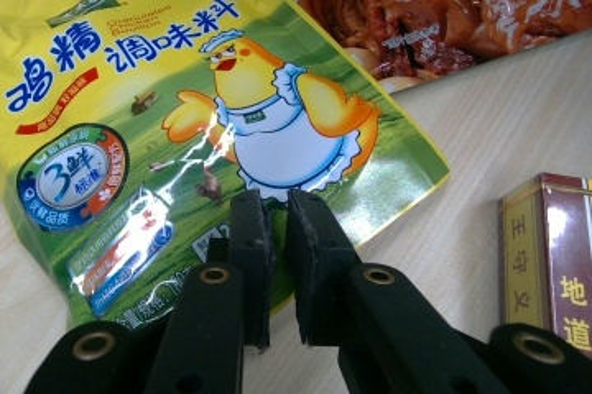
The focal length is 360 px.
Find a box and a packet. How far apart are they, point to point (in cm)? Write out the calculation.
Box: at (545, 209), depth ~ 10.3 cm
Packet: at (135, 109), depth ~ 13.1 cm
Offset across the image ~ 13.2 cm
Depth offset = 13.1 - 10.3 = 2.8 cm
Straight-line distance = sqrt(offset across the image**2 + depth offset**2) = sqrt(13.2**2 + 2.8**2) = 13.5 cm
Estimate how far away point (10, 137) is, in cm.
13.7
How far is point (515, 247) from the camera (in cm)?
11.2
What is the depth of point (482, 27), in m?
0.148
